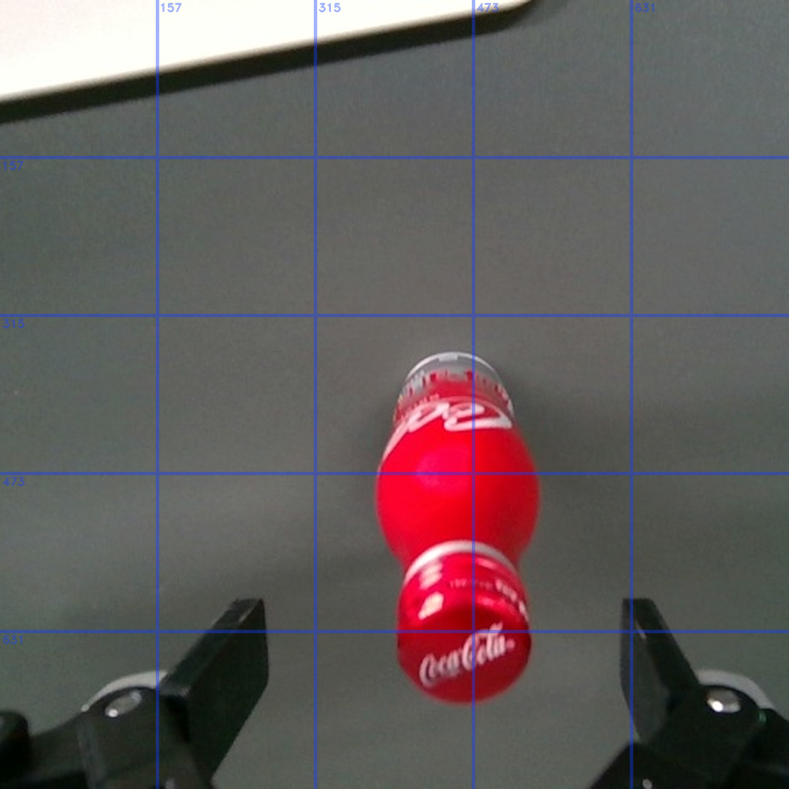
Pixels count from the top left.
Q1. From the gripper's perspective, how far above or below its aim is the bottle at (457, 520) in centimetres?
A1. Looks like 1.6 centimetres up.

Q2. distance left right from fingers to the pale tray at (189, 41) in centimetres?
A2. Just about 10.8 centimetres to the left.

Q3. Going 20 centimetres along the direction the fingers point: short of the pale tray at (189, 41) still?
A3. no

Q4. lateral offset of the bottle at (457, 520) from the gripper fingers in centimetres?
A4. Roughly 0.5 centimetres to the right for the bottle at (457, 520).

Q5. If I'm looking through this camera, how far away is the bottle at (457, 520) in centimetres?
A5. Roughly 17.5 centimetres.

